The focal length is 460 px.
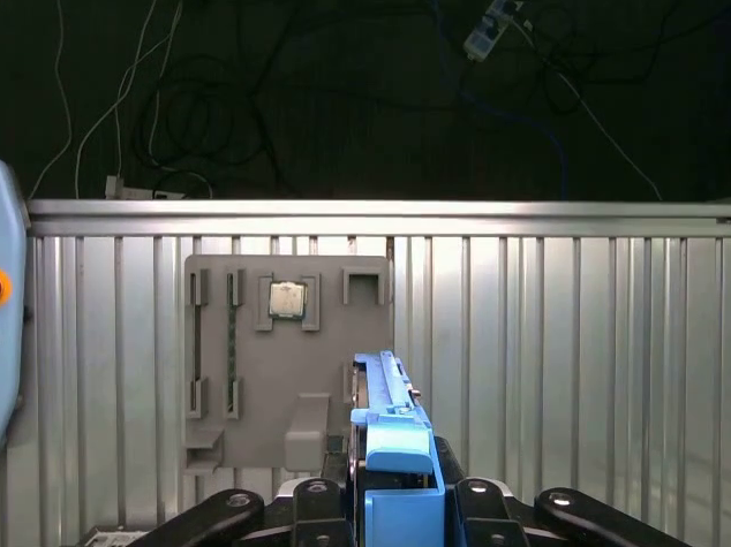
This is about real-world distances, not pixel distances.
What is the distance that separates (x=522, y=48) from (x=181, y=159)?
103.0cm

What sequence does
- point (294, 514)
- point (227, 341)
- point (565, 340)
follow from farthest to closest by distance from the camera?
point (565, 340), point (227, 341), point (294, 514)

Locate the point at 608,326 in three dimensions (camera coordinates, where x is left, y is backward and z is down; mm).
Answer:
(-260, -484, 57)

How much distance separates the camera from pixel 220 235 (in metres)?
0.470

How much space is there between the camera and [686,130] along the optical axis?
1346 mm

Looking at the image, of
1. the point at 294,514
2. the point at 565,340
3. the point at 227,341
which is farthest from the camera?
the point at 565,340

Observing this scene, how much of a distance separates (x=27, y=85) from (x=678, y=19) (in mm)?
1892

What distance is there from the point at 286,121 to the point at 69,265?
943 millimetres

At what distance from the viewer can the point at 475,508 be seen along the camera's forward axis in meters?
0.104

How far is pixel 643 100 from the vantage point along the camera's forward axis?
4.388 ft

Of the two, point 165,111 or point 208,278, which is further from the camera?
point 165,111

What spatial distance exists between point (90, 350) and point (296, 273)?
22.8 centimetres

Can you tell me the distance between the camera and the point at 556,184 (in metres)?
1.329

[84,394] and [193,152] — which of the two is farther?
[193,152]

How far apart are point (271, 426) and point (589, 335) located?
0.348m

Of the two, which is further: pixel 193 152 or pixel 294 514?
pixel 193 152

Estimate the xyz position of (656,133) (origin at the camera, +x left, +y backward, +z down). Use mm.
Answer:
(-862, -1341, -416)

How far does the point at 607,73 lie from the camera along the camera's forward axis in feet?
4.363

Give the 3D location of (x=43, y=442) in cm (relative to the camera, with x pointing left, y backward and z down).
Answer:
(33.1, -46.0, 17.4)

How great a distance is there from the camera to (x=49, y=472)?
0.461 meters

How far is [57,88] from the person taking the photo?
129.0 cm

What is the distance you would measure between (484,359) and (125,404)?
376mm

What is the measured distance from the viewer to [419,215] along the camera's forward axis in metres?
0.478
